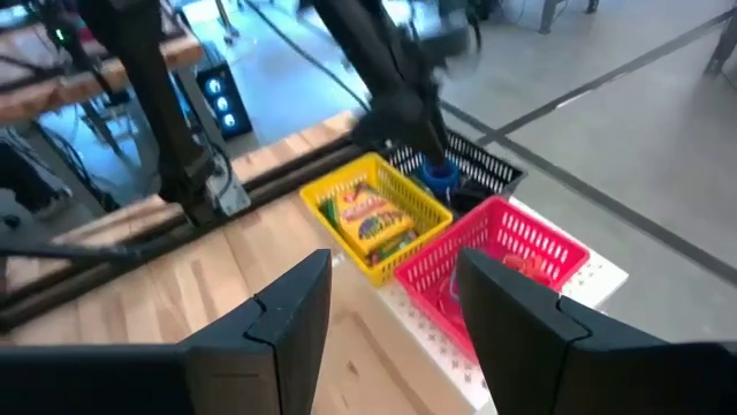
1. How far are the pincers' tips from the red basket at (498, 229)?
34 cm
2. Could you work out how far sideways the hand needs to shift to line up with the black basket at (495, 176)?
right: 15 cm
3. At what distance from the camera does the black basket at (495, 176) appear?
47 cm
